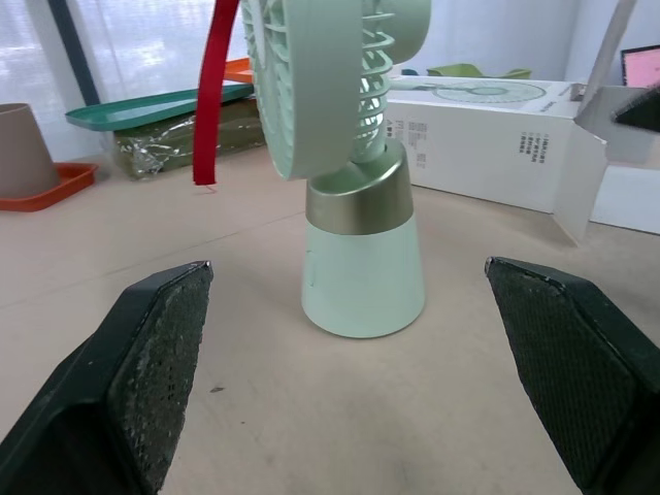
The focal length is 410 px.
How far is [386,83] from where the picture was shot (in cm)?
15.5

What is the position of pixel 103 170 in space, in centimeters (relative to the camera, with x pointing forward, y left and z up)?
(55.6, 31.4, 10.5)

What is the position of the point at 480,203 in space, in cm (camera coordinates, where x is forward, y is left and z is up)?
(38.2, -14.2, 4.1)

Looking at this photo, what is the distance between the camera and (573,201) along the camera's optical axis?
1.044 feet

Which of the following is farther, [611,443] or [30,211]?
[30,211]

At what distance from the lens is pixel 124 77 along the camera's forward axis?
0.692 meters

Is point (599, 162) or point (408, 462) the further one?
point (599, 162)

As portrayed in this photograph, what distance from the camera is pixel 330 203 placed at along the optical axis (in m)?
0.209

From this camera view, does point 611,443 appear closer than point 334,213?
Yes

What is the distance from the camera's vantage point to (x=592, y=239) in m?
0.316

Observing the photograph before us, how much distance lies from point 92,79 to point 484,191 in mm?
633

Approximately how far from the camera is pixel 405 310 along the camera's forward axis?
23.5 cm

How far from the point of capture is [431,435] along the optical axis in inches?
6.88

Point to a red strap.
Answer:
[211,93]

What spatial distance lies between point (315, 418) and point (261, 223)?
0.725 ft

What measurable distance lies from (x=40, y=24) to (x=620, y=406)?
2.658 feet

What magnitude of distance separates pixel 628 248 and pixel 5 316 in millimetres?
449

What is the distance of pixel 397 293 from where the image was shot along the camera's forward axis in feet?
0.754
